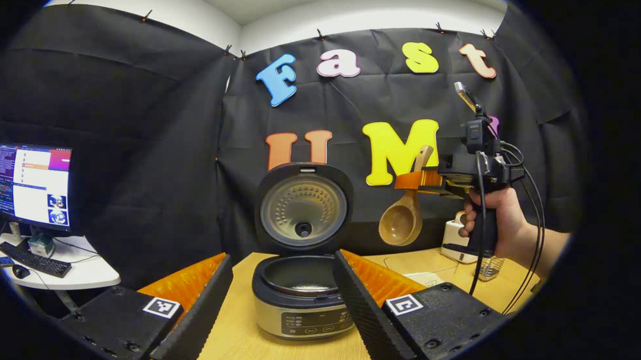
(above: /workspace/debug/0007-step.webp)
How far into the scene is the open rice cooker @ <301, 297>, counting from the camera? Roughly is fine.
~27 centimeters
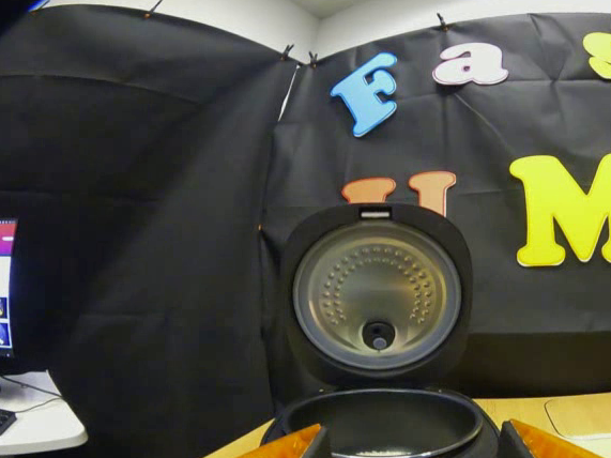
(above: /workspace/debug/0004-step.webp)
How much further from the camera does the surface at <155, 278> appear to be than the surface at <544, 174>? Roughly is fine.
~26 centimeters
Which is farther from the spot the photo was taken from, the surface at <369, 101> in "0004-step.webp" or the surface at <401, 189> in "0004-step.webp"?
the surface at <369, 101> in "0004-step.webp"
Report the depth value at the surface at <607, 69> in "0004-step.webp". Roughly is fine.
~53 centimeters
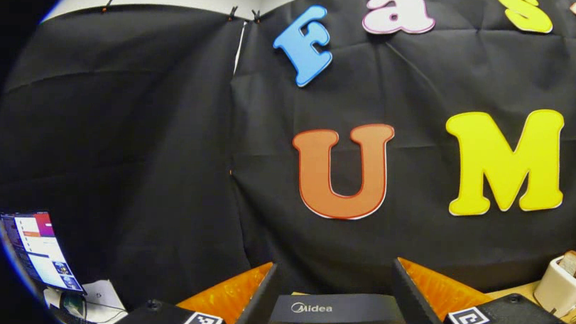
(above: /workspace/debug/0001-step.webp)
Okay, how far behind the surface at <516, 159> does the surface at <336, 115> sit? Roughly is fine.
~32 centimeters
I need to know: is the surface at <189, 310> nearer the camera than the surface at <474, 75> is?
yes
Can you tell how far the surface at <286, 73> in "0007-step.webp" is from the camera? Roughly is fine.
~97 centimeters
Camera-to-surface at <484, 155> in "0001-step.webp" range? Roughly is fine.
~36 centimeters
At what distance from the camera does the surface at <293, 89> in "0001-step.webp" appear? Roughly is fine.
~73 centimeters
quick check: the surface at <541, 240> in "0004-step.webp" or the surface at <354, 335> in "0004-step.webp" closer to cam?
the surface at <354, 335> in "0004-step.webp"
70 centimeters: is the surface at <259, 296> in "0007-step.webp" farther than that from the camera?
no
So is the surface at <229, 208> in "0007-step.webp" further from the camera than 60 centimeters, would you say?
yes
